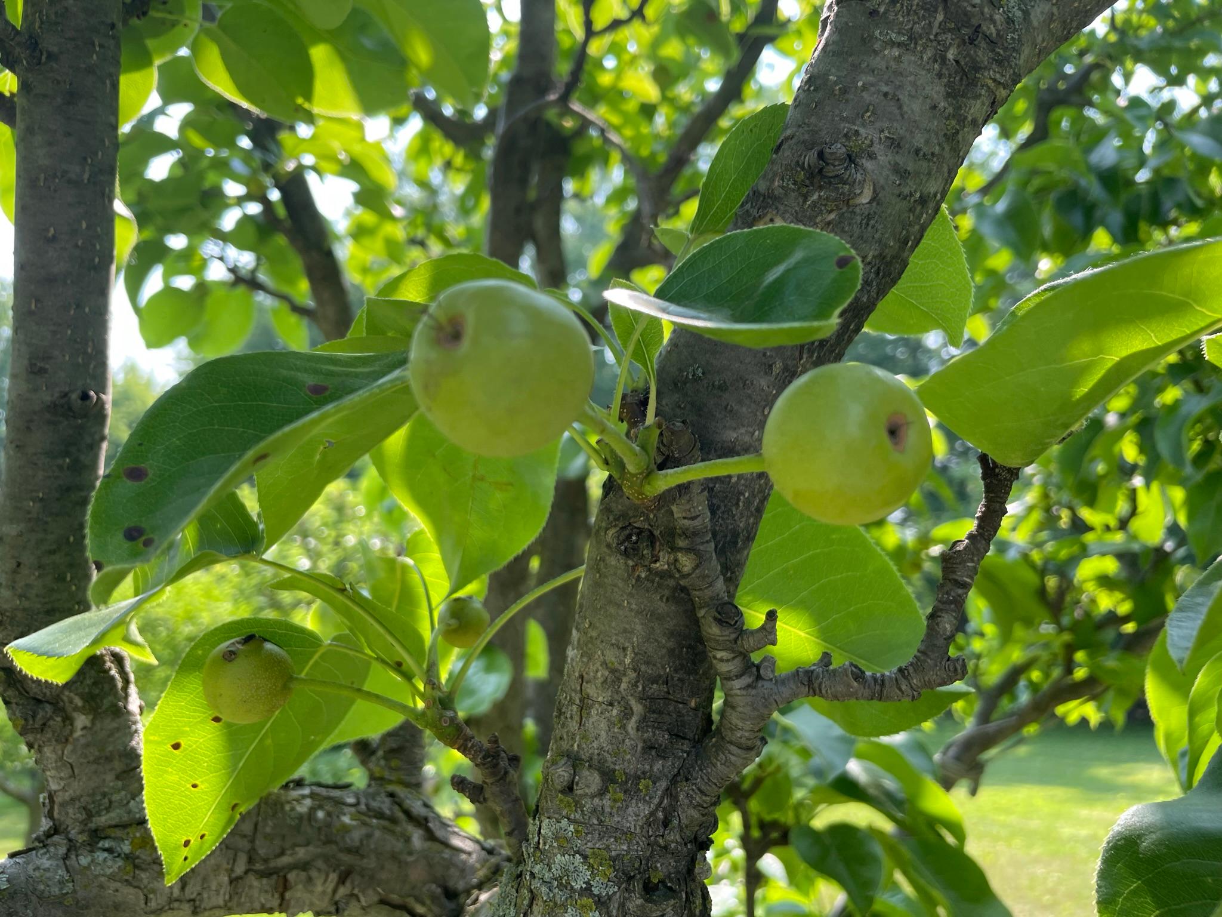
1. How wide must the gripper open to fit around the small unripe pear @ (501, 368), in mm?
31 millimeters
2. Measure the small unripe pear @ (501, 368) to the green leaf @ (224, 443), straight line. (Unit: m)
0.06 meters
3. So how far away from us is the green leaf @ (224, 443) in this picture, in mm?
246 millimeters
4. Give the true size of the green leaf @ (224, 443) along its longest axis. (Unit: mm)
66 millimeters
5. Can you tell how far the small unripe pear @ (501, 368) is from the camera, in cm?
22 centimeters
